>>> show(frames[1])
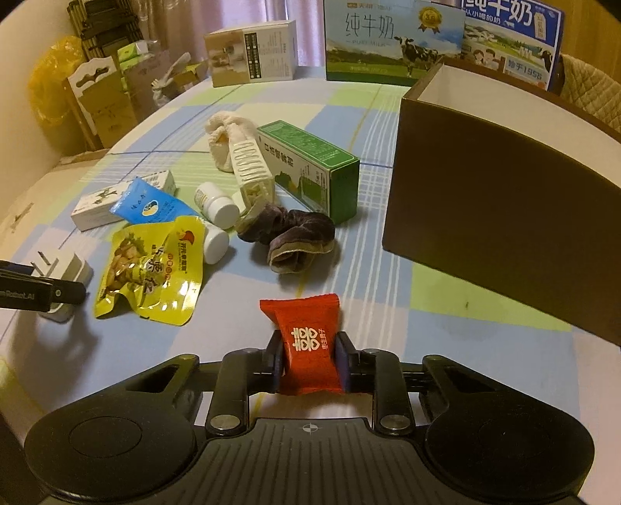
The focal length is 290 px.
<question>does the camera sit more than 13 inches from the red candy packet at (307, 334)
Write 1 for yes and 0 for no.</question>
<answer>0</answer>
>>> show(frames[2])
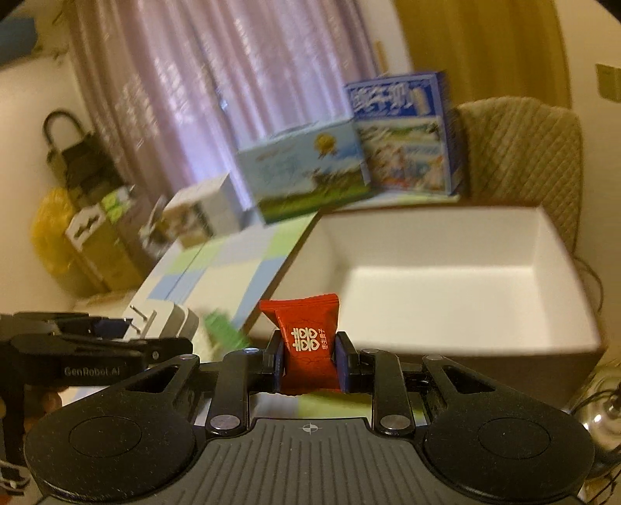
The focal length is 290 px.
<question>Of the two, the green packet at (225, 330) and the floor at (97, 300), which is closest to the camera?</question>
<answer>The green packet</answer>
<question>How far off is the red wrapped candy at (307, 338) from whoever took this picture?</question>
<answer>5.3 inches</answer>
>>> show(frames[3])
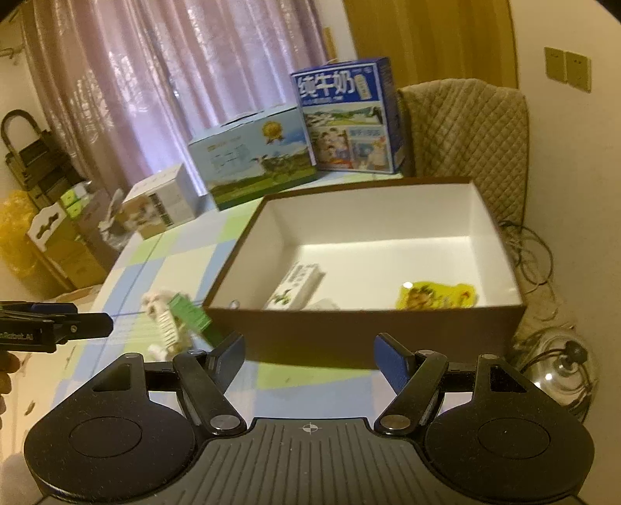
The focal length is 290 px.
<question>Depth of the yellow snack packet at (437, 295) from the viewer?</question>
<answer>14.5 inches</answer>
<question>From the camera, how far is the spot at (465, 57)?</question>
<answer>21.7 inches</answer>
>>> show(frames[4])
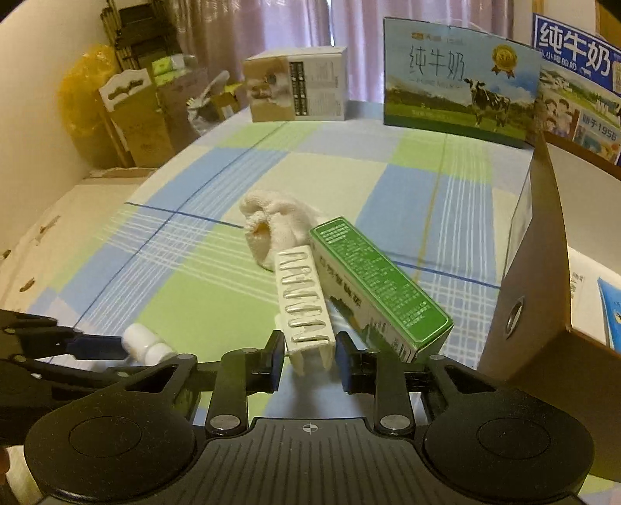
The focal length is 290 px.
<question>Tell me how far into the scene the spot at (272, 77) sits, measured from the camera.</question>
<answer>16.9 inches</answer>
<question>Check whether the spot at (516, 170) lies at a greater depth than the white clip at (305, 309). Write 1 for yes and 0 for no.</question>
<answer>1</answer>
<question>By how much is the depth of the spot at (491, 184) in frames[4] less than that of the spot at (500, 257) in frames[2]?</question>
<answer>2.1 inches</answer>
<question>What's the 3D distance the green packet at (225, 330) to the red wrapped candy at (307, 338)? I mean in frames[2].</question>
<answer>10.9 inches</answer>
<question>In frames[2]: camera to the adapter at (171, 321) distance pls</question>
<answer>8.2 inches</answer>
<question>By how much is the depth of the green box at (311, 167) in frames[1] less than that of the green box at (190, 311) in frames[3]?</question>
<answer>7.8 inches</answer>
